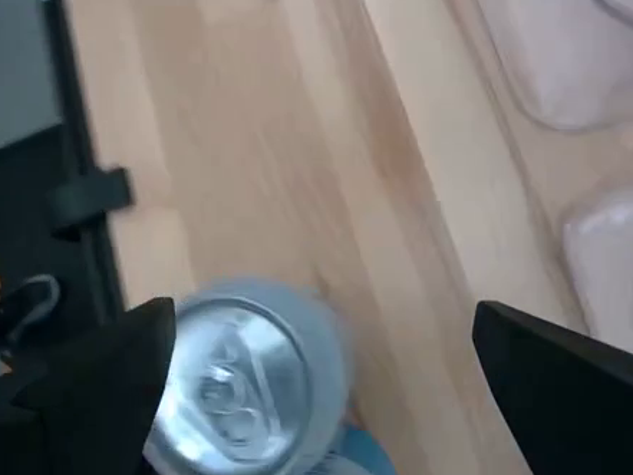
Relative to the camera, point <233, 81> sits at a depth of 27.5 centimetres.
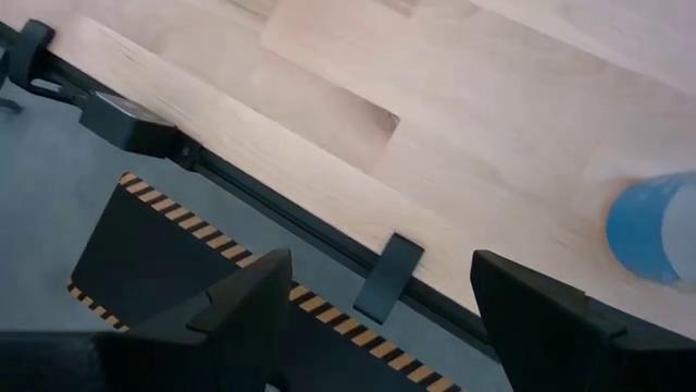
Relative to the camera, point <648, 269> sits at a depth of 18.7 centimetres.
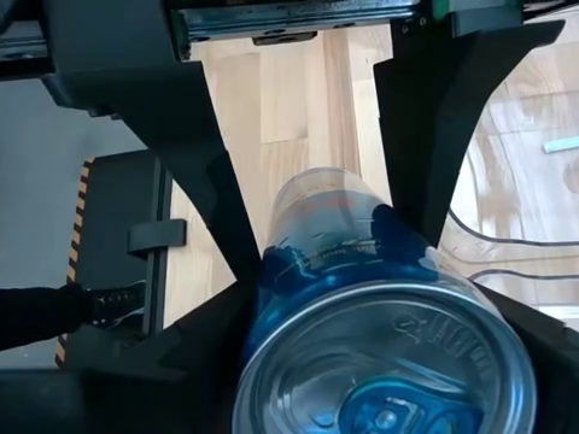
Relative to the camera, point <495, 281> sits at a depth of 29.5 centimetres.
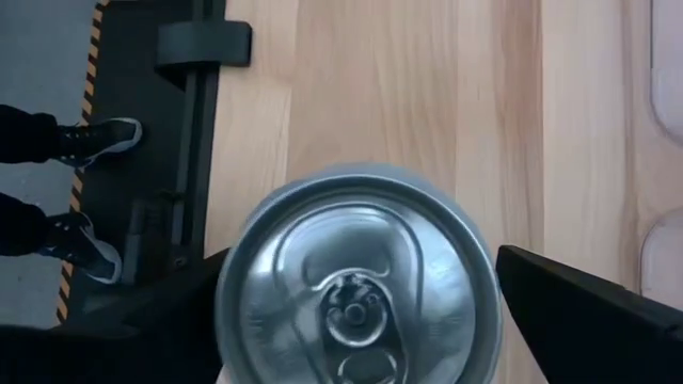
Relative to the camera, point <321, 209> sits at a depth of 8.0 centimetres.
